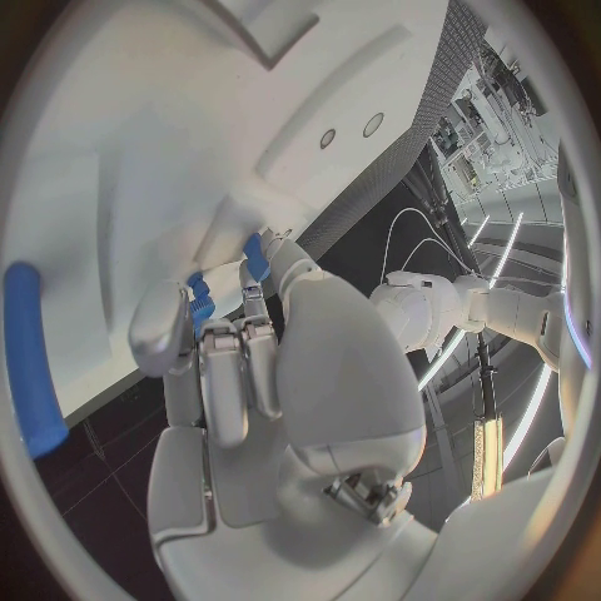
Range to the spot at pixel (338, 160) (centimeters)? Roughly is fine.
12 centimeters

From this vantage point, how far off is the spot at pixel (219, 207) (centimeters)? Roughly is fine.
9 centimeters

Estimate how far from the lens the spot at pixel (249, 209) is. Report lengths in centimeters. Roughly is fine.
10 centimeters

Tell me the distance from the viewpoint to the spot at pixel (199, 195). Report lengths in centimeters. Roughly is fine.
7 centimeters

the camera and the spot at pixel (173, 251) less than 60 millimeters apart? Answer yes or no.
No

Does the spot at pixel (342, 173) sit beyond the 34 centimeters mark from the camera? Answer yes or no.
No

